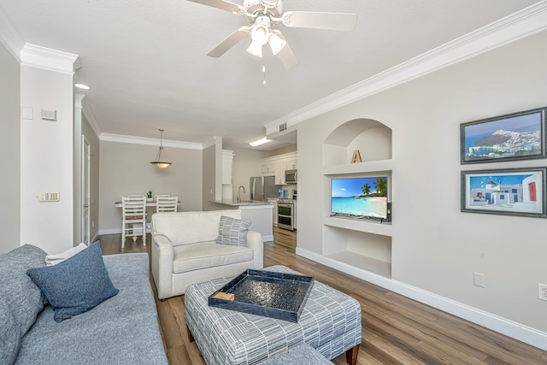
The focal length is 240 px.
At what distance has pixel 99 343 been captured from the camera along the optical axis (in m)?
1.18

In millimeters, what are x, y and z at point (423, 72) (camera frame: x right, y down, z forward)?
(1616, -1188, 2592)

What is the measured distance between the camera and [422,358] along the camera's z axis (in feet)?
5.70

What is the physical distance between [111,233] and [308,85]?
6.03 metres

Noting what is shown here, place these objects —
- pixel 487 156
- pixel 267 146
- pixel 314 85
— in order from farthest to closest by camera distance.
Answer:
pixel 267 146, pixel 314 85, pixel 487 156

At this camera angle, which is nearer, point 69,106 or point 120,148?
point 69,106

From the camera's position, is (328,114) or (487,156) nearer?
(487,156)

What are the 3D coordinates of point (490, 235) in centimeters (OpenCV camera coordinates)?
(193, 47, 214)

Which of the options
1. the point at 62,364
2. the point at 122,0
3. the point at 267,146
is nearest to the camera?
the point at 62,364

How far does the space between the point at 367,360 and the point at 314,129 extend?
3.17 m

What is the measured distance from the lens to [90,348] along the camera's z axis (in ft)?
3.76

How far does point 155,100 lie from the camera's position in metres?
3.76

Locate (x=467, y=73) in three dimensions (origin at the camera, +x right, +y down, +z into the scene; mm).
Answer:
(1848, -1032, 2287)

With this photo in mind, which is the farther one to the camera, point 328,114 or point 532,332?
point 328,114

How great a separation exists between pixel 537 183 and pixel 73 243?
4.37 meters

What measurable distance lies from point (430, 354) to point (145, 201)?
524cm

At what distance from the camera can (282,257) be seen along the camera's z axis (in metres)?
4.16

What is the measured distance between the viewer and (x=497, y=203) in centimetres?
208

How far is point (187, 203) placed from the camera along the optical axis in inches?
285

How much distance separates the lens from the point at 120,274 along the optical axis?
2.02 meters

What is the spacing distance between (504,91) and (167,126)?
5.47m

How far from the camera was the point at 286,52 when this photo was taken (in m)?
1.85

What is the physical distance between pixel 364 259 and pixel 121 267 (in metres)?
3.20
